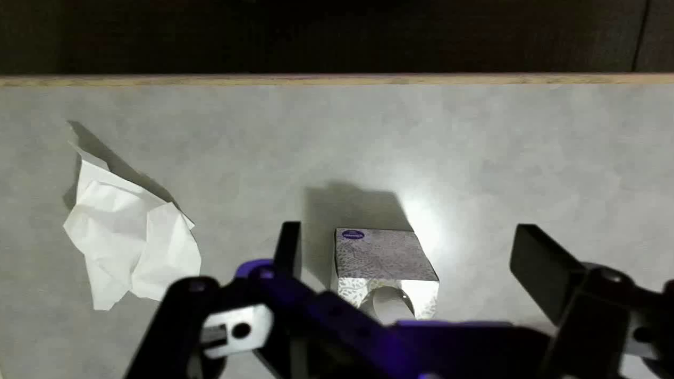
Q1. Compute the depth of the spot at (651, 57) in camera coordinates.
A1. I'd say 121cm.

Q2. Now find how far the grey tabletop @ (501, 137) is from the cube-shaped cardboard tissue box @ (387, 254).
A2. They're about 22cm apart.

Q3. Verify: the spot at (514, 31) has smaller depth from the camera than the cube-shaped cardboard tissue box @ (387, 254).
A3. No.

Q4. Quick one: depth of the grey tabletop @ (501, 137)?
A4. It's about 51cm away.

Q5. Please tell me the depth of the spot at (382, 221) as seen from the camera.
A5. The depth is 55cm.

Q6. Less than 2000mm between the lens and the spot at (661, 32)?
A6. Yes.

